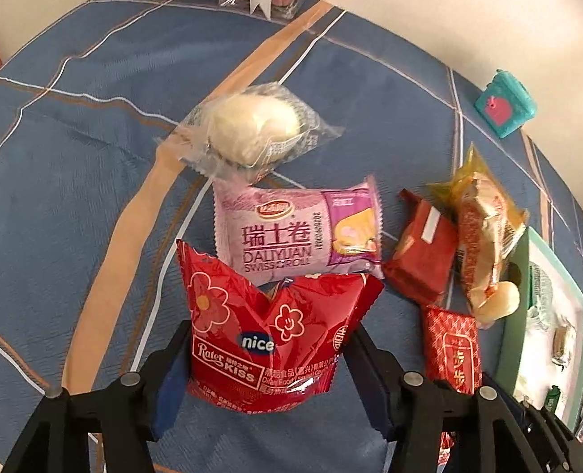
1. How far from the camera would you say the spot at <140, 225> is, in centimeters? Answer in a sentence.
The distance from the camera to the spot at <140, 225> is 14.7 cm.
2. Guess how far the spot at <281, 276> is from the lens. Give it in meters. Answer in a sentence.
The spot at <281, 276> sits 0.140 m from the camera.
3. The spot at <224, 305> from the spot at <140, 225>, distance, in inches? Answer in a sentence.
Measured point to point, the spot at <224, 305> and the spot at <140, 225> are 3.9 in apart.
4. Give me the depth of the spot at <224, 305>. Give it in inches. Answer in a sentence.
Measured from the camera, the spot at <224, 305> is 3.2 in away.
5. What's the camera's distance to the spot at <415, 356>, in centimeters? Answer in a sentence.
The spot at <415, 356> lies at roughly 16.3 cm from the camera.
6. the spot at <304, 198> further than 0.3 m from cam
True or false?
false
